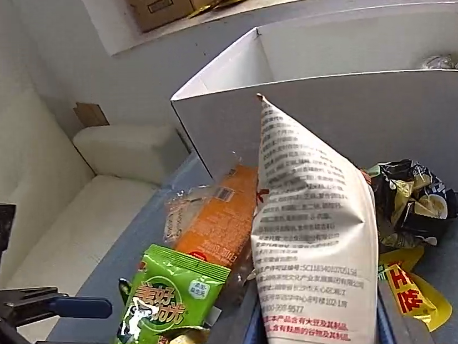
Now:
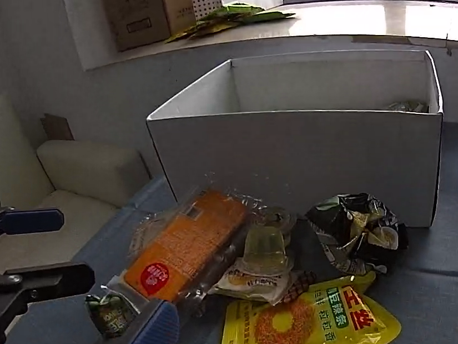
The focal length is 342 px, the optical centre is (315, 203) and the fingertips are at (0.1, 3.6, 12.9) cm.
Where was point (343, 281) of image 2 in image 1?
[389, 257]
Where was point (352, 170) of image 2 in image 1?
[394, 135]
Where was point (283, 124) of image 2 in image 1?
[317, 90]
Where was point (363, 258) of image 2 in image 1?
[411, 230]
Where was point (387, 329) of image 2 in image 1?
[438, 310]
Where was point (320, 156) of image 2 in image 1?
[358, 122]
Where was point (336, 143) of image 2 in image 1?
[375, 106]
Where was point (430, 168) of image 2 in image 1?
out of view
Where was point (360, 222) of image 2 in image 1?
[405, 191]
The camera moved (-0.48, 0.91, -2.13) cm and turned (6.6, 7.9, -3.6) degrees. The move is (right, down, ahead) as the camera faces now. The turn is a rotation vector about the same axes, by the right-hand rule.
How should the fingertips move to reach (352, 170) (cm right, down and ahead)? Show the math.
In image 1: (394, 135)
Lens distortion: too large to triangulate
Depth by eye ≈ 29.8 cm
Right of the camera = (x - centre x) · depth / focal length = (352 - 315) · 29.8 / 342 = 3.2 cm
Down from the camera = (y - centre y) · depth / focal length = (170 - 203) · 29.8 / 342 = -2.9 cm
Offset = (right, down, depth) - fingertips = (3.2, -2.9, 29.8) - (0.1, 3.6, 12.9) = (3.1, -6.5, 16.9) cm
Between the fingers? no
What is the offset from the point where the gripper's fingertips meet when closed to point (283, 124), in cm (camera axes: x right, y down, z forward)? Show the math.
In image 1: (317, 90)
Lens distortion: small
Corrected for the turn = (317, 90) rotated by (-6.6, -7.9, 3.6) degrees = (276, 131)
Parallax in x = 276 - 283 = -7 px, too small to triangulate
Depth by eye ≈ 28.4 cm
Right of the camera = (x - centre x) · depth / focal length = (283 - 315) · 28.4 / 342 = -2.7 cm
Down from the camera = (y - centre y) · depth / focal length = (124 - 203) · 28.4 / 342 = -6.6 cm
Offset = (right, down, depth) - fingertips = (-2.7, -6.6, 28.4) - (0.1, 3.6, 12.9) = (-2.8, -10.2, 15.5) cm
Between the fingers? no
